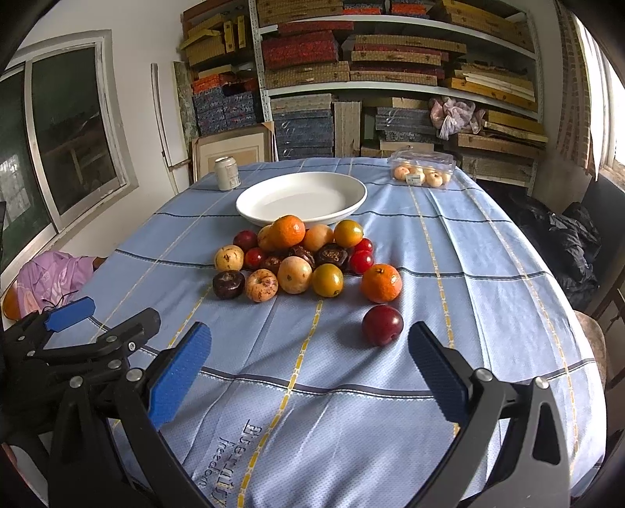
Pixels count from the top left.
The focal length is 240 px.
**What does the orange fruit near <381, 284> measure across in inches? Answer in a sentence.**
The real width of the orange fruit near <381, 284> is roughly 1.7 inches.

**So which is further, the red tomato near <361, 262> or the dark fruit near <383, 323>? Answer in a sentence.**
As for the red tomato near <361, 262> and the dark fruit near <383, 323>, the farther away is the red tomato.

